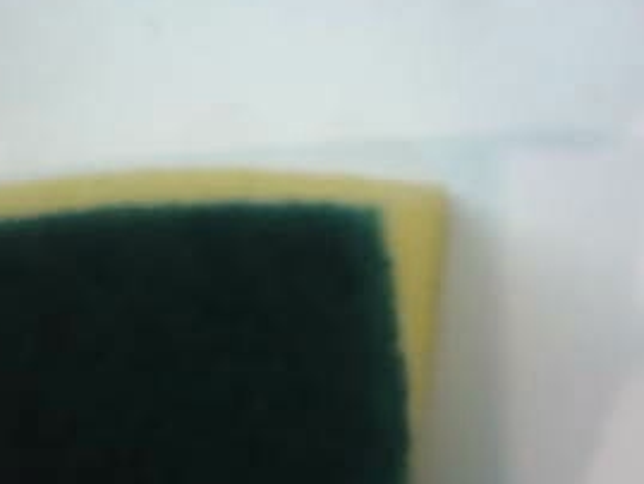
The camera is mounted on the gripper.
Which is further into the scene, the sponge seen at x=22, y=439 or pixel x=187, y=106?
pixel x=187, y=106
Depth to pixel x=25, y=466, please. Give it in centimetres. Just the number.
8.8
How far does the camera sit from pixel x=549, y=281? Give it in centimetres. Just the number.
9.8
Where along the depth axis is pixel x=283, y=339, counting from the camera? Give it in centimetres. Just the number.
8.6
